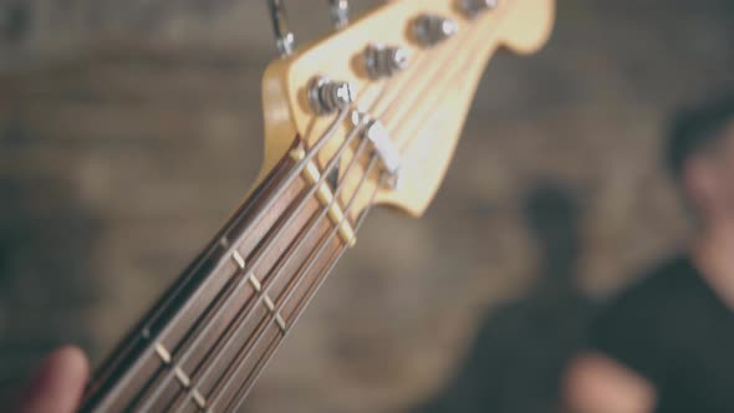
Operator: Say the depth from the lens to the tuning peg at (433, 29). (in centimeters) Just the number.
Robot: 38.2
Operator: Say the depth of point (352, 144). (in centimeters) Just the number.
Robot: 35.9
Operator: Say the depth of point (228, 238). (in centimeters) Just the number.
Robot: 30.6
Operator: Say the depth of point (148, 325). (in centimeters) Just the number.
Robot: 28.3
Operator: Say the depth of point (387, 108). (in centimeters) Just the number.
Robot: 37.5
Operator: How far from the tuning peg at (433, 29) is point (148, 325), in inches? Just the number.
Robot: 7.2
